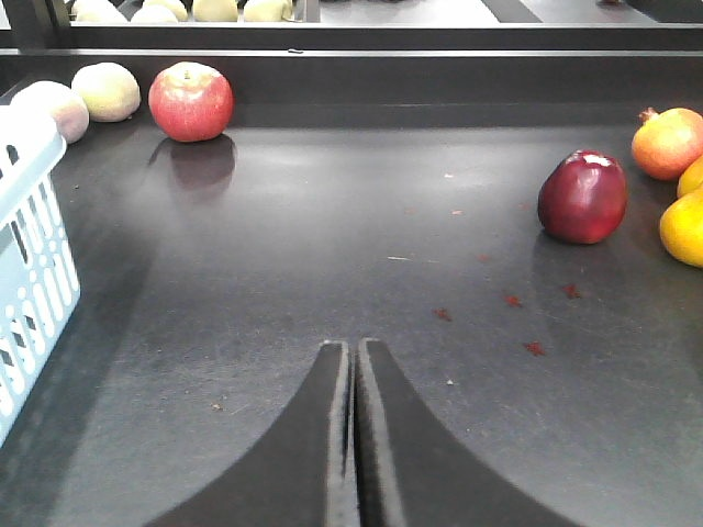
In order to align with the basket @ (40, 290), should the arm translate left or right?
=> Left
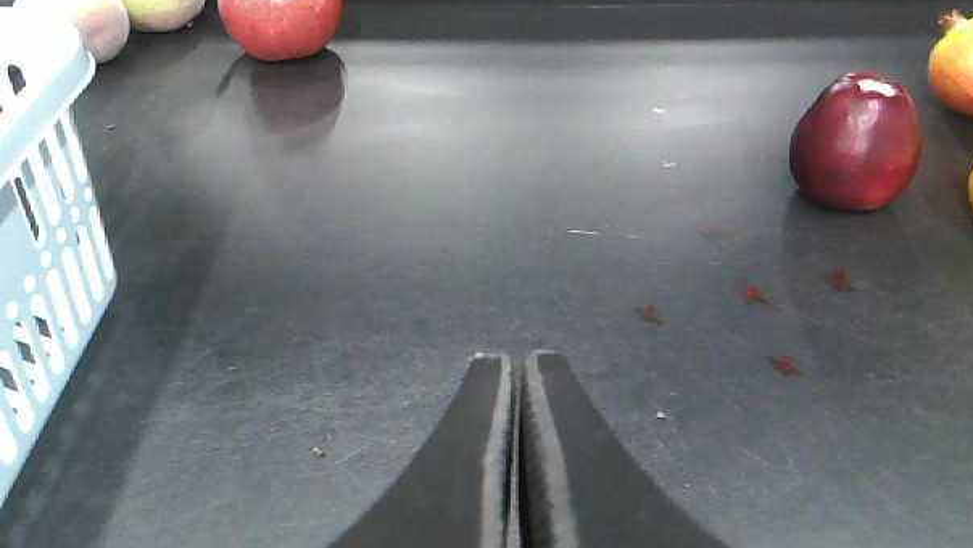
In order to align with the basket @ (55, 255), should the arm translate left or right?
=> Left
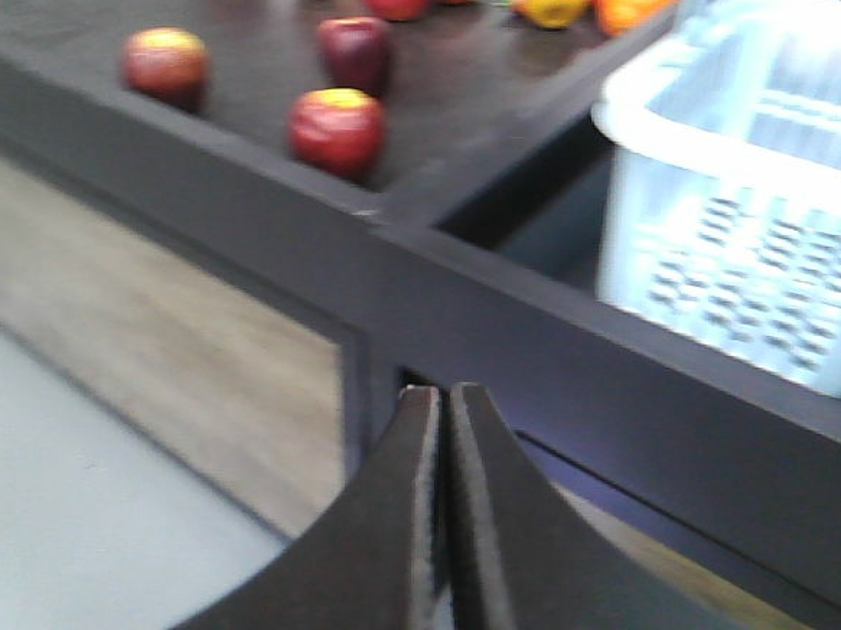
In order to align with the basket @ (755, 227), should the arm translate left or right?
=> Right
